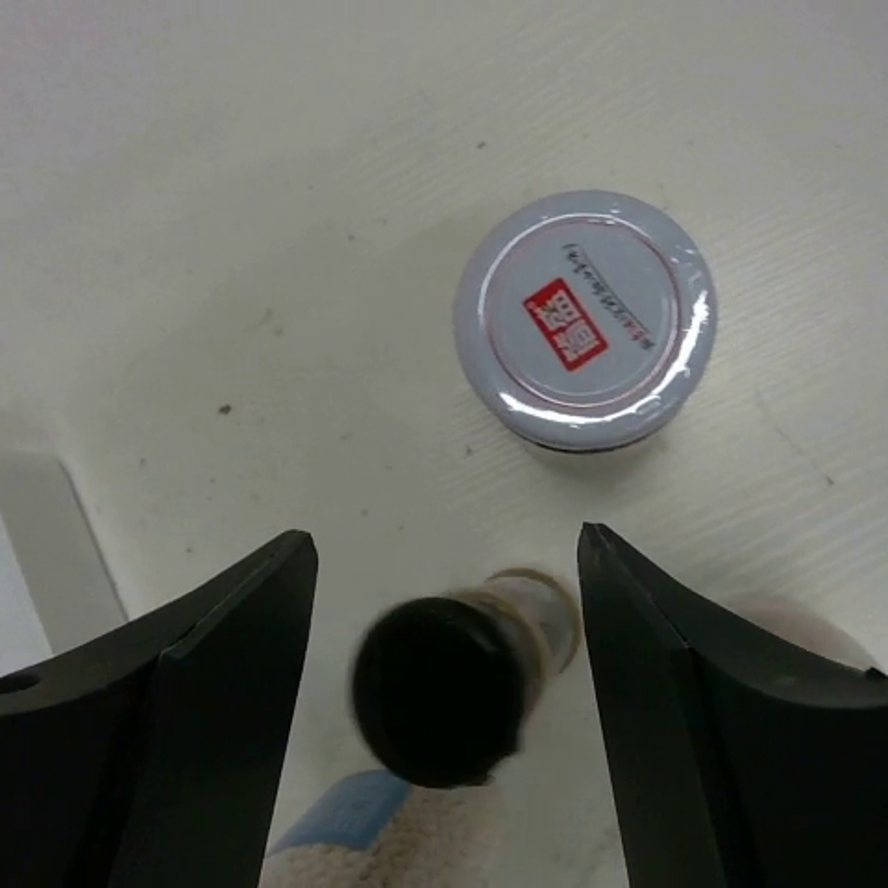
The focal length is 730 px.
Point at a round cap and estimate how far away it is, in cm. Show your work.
Pixel: (587, 304)
Endpoints: (494, 411), (678, 228)
Span in the image = √((678 − 494)² + (411 − 228)²) = 260 px
Physical span ≈ 6.0 cm
Depth = focal length × physical span ÷ span in the image = 730 × 6.0 ÷ 260 = 16.8 cm
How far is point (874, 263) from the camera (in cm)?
25.0
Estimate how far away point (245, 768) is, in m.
0.10
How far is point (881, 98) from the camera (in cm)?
25.5
